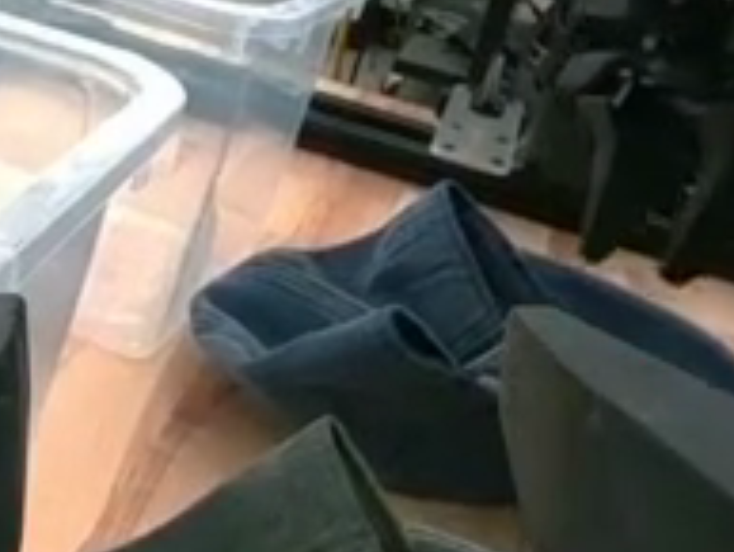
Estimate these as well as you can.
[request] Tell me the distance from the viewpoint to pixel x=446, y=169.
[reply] 23.6 inches
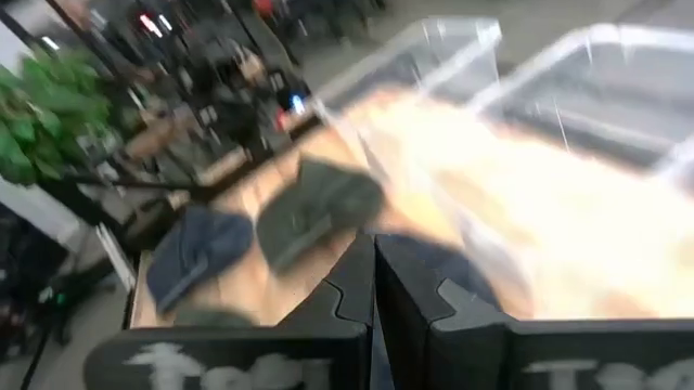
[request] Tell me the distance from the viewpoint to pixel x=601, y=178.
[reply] 16.1 inches
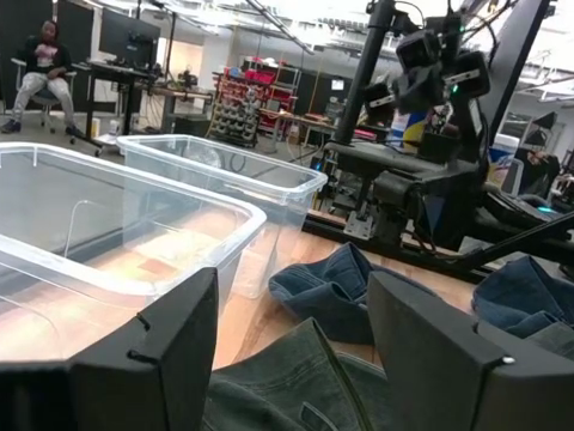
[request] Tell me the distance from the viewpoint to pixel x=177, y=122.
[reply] 133.8 inches
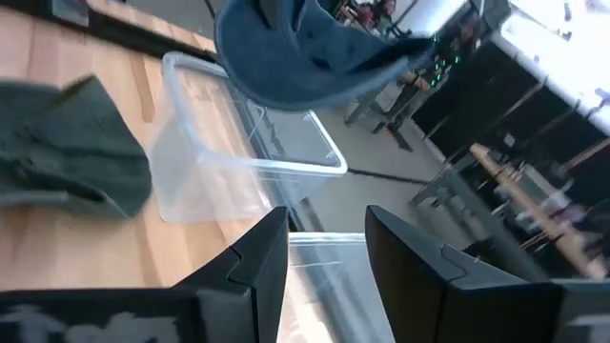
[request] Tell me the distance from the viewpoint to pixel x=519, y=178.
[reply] 106.7 inches
